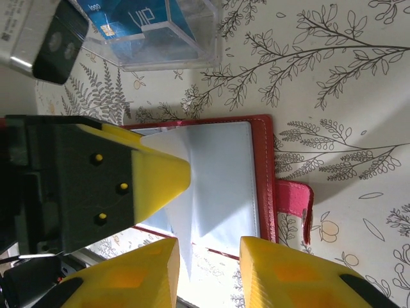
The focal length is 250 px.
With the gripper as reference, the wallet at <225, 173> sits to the right.
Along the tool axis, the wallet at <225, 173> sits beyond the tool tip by 8.0 centimeters.
